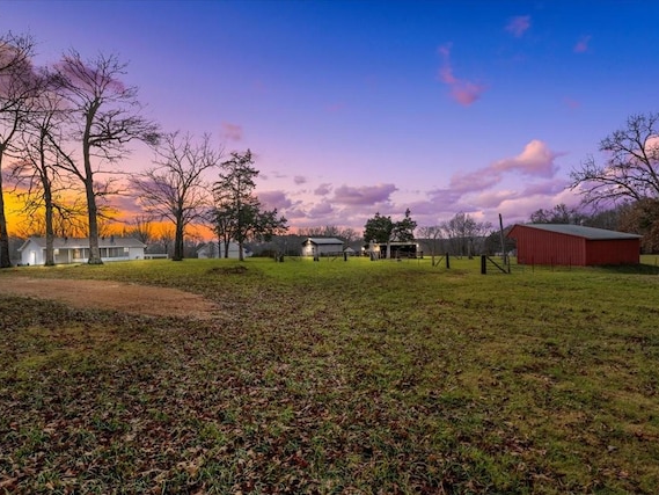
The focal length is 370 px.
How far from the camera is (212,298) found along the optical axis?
16.2m

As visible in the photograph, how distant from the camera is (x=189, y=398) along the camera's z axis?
6096 millimetres

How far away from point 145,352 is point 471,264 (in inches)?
1138

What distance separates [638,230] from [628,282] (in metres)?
18.1

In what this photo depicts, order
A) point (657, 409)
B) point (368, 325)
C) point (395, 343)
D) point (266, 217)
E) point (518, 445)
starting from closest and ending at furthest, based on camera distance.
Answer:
1. point (518, 445)
2. point (657, 409)
3. point (395, 343)
4. point (368, 325)
5. point (266, 217)

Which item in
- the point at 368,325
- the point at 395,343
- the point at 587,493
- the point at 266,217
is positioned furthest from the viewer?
the point at 266,217

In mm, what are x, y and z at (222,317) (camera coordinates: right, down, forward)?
(-3623, 2368, 12497)

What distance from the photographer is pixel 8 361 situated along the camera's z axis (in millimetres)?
7142

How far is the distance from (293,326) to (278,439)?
21.7 ft

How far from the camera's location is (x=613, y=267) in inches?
1046

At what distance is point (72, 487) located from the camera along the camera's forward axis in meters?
3.89

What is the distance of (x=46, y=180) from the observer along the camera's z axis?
2679 centimetres

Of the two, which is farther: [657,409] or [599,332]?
[599,332]

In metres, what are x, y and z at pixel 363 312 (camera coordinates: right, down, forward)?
(1.23, 2.39, 13.47)

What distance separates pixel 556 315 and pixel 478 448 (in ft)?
29.4

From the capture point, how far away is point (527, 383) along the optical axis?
678cm

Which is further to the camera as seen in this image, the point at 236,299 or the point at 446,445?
the point at 236,299

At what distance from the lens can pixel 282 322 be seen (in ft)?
39.3

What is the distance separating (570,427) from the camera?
517 cm

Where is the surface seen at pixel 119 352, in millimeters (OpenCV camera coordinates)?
(-4569, 2300, 8027)

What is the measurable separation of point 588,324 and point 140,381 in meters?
11.8

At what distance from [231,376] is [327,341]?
10.6ft

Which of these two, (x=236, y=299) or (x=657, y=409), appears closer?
(x=657, y=409)
